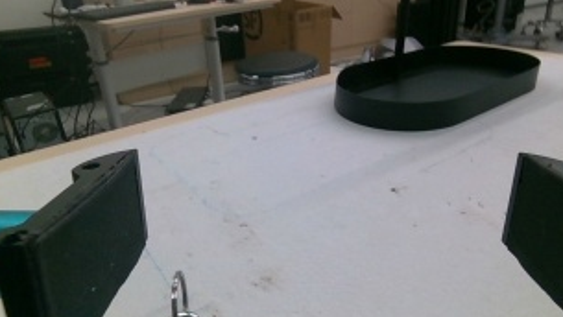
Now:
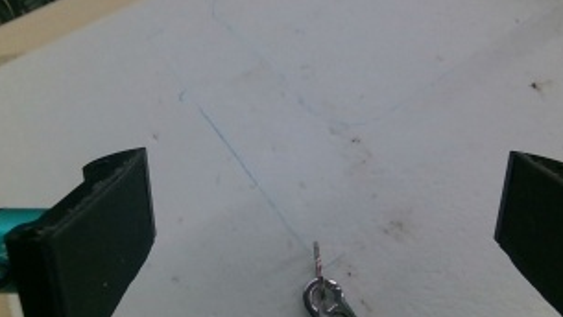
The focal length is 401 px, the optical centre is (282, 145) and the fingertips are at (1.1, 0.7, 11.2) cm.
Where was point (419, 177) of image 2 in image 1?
[292, 247]
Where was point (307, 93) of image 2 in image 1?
[211, 197]
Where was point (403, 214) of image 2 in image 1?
[273, 272]
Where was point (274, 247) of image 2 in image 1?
[150, 299]
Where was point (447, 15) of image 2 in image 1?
[332, 152]
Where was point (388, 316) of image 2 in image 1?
out of view
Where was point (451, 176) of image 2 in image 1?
[319, 246]
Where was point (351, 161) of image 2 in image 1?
[236, 238]
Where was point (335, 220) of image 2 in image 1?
[211, 278]
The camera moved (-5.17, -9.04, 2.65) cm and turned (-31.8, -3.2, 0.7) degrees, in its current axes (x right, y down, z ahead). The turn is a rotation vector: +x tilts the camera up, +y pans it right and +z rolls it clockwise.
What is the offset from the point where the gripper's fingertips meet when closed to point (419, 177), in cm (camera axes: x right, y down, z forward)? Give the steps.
In image 1: (292, 247)
Lens distortion: small
Without the rotation = (292, 247) rotated by (31.8, 3.2, -0.7) degrees = (315, 18)
Disparity in y = 18 - 177 = -159 px
Pixels from centre = 18 - 145 = -127 px
Depth = (focal length * move down - pixels from centre * move ahead) / disparity = (401 * (-9.04) - (-127) * 2.65) / (-159) = (-3625.04 - (-336.55)) / (-159) = -3288.49 / (-159) = 20.7 cm
Right of the camera = (x - centre x) * depth / focal length = (419 - 282) * 20.7 / 401 = 7.1 cm
Down from the camera = (y - centre y) * depth / focal length = (177 - 145) * 20.7 / 401 = 1.7 cm
From the fingertips = (right, down, depth) - fingertips = (7.1, 1.7, 20.7) - (1.1, 0.7, 11.2) = (6.0, 1.0, 9.5) cm
Would the fingertips close on that exact spot? no
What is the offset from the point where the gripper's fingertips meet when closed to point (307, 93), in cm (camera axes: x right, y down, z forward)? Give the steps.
In image 1: (211, 197)
Lens distortion: small
Without the rotation = (211, 197) rotated by (31.8, 3.2, -0.7) degrees = (229, -36)
Disparity in y = -36 - 93 = -129 px
Pixels from centre = -36 - 145 = -181 px
Depth = (focal length * move down - pixels from centre * move ahead) / disparity = (401 * (-9.04) - (-181) * 2.65) / (-129) = (-3625.04 - (-479.65)) / (-129) = -3145.39 / (-129) = 24.4 cm
Right of the camera = (x - centre x) * depth / focal length = (307 - 282) * 24.4 / 401 = 1.5 cm
Down from the camera = (y - centre y) * depth / focal length = (93 - 145) * 24.4 / 401 = -3.2 cm
From the fingertips = (right, down, depth) - fingertips = (1.5, -3.2, 24.4) - (1.1, 0.7, 11.2) = (0.4, -3.9, 13.2) cm
Would the fingertips close on that exact spot? no
